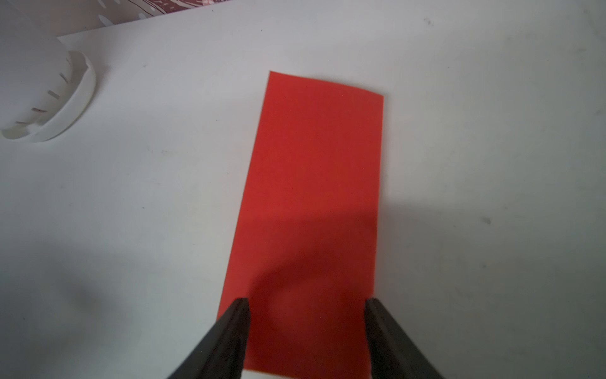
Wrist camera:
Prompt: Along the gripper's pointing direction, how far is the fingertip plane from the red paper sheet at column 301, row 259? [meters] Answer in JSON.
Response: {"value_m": 0.017}

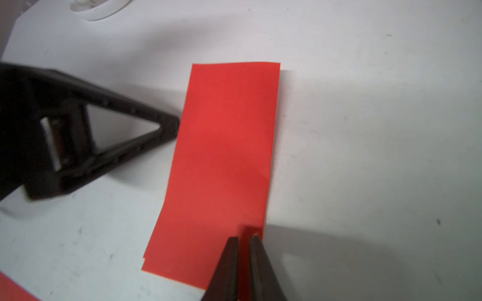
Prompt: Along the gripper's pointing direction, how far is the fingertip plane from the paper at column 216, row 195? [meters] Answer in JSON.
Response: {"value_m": 0.024}

